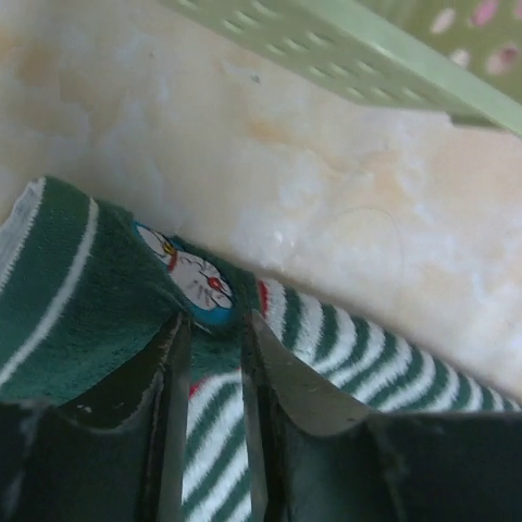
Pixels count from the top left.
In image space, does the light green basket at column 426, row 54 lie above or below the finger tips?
above
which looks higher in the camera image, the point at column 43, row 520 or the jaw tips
the jaw tips
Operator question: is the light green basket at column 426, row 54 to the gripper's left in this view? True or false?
false
